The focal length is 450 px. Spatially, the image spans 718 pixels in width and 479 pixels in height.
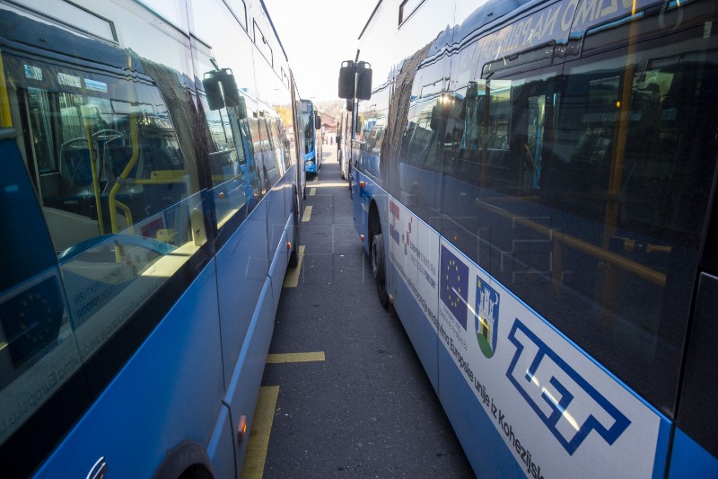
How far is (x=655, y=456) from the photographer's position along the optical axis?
1144 mm

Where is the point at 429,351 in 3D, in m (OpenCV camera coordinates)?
(0.52, 0.83, 3.33)

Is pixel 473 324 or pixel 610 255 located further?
pixel 473 324

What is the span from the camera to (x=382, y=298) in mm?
5508

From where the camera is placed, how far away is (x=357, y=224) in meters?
7.62

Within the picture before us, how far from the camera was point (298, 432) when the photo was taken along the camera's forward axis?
330 centimetres

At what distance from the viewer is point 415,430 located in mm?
3307

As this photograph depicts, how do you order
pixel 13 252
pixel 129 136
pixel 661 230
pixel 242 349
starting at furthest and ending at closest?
1. pixel 242 349
2. pixel 129 136
3. pixel 661 230
4. pixel 13 252

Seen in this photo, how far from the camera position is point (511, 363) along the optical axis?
1906 millimetres

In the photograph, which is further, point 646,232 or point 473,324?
point 473,324

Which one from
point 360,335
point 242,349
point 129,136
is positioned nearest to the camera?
point 129,136

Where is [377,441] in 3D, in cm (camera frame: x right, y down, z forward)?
(13, 143, 319)

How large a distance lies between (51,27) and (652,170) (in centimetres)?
159

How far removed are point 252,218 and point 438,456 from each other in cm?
211

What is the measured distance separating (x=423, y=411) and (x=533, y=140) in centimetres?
247

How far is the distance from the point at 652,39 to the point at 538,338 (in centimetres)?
103

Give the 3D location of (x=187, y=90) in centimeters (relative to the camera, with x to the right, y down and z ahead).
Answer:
(-78, -67, 203)

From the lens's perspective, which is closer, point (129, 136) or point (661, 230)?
point (661, 230)

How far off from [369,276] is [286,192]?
177 cm

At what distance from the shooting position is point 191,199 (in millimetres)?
1979

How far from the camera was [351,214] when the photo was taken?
1170cm

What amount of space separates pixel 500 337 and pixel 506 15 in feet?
4.67

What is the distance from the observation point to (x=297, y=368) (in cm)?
421
